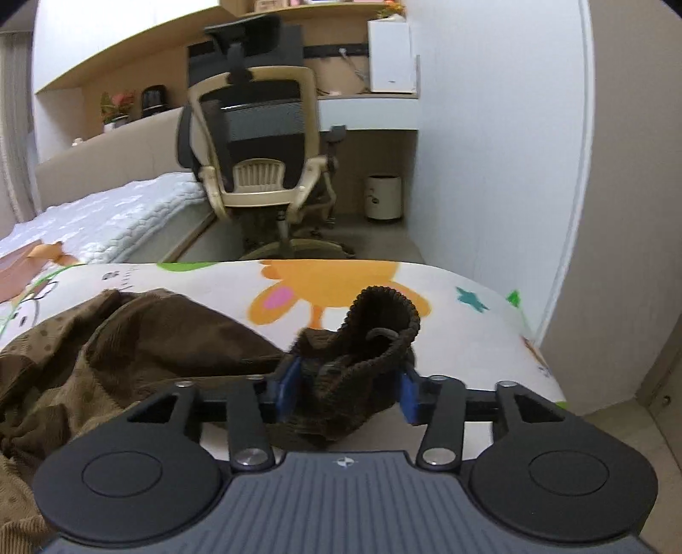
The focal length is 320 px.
Please report the distance between the lens and point (x=186, y=48).
=> Roughly 129.4 centimetres
depth of the small white bin at (x=384, y=198)
=> Roughly 182.0 centimetres
How far do you reckon the mat at (x=213, y=289) is from point (x=575, y=214)?
=> Roughly 52.4 centimetres
What's the camera's distance to the quilted bed at (x=107, y=221)?
=> Roughly 73.4 centimetres
Can you tell if the office chair at (x=260, y=149) is more than 40 centimetres away from the camera?
=> Yes
